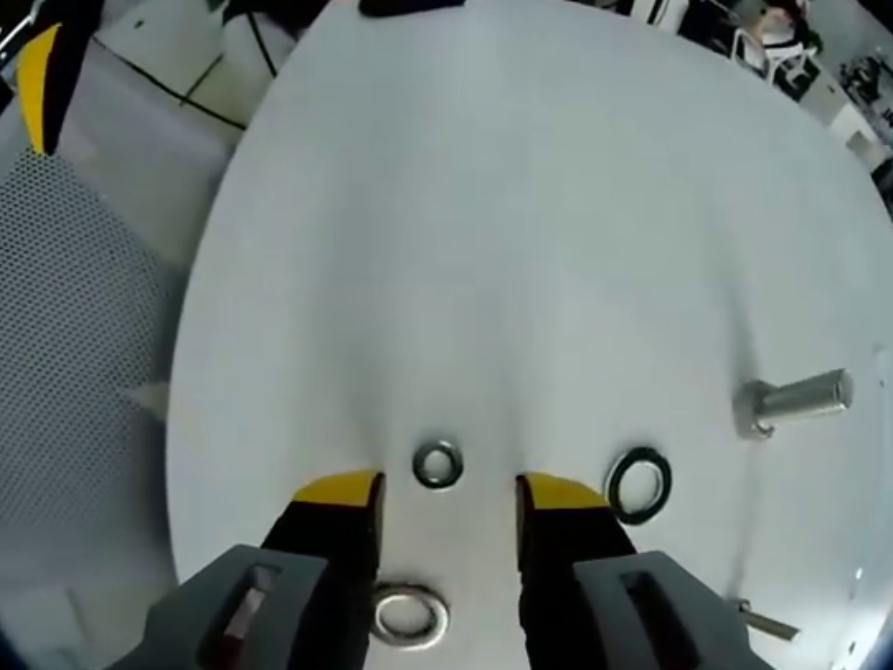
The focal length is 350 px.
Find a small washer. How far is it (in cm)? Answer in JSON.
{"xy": [438, 462], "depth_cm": 12.4}
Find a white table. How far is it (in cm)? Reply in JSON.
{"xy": [555, 167], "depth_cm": 16.8}
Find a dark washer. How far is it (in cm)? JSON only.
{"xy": [639, 482], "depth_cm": 11.7}
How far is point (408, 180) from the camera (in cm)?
16.6
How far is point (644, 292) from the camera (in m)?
0.14
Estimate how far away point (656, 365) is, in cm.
13.3
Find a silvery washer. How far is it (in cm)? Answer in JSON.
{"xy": [406, 614], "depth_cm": 10.3}
